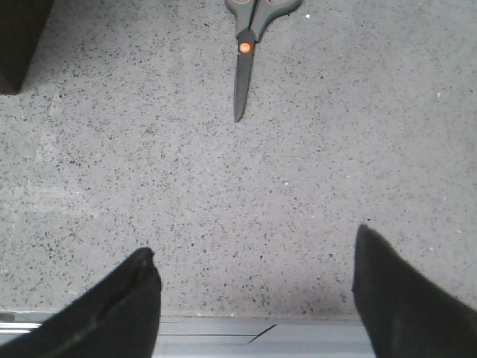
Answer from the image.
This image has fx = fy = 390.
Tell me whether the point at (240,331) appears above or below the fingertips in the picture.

Below

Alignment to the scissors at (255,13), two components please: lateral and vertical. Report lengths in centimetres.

left: 0.2, up: 7.7

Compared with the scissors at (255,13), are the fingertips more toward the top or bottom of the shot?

Bottom

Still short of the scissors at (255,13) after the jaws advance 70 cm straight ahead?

No

